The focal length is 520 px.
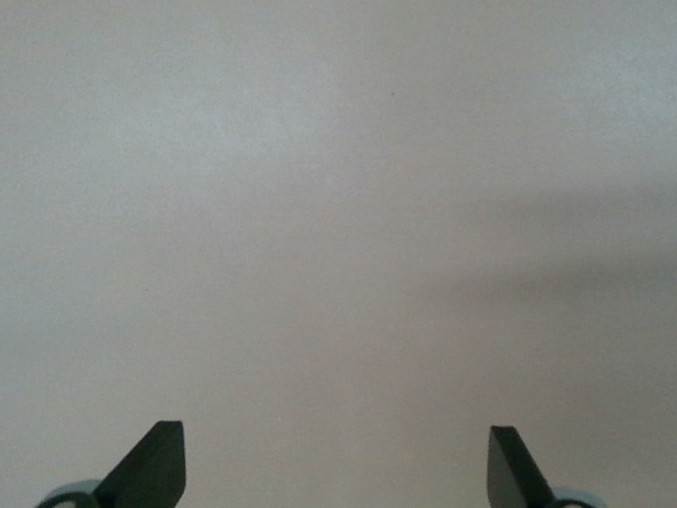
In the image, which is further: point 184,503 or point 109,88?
point 184,503

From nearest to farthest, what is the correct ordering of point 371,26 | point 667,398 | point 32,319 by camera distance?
1. point 371,26
2. point 667,398
3. point 32,319

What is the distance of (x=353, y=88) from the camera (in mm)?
584

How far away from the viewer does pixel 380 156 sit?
23.37 inches

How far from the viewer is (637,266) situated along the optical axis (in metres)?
0.584

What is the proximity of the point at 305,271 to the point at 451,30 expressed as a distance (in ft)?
1.047

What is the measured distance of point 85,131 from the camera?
62.4 centimetres

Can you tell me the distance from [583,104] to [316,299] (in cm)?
37.9

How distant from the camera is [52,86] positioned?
2.027 ft

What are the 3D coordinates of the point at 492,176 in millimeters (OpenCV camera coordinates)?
(177, -89, 584)

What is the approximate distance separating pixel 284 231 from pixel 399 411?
0.267 metres

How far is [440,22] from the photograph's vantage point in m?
0.561

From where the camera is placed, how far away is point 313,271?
0.625 meters

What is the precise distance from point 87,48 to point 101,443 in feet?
1.620

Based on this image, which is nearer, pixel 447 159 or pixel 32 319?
pixel 447 159

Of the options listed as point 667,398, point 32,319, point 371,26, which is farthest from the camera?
point 32,319

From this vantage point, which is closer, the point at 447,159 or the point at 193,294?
the point at 447,159

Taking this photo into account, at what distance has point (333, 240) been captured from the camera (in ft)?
2.022

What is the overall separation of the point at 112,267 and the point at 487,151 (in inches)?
18.54

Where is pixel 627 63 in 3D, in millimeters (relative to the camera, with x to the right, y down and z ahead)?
(317, -209, 548)

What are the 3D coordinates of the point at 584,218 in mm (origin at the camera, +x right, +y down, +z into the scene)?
(285, -42, 581)

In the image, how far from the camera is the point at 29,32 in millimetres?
610

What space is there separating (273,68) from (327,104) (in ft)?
0.235
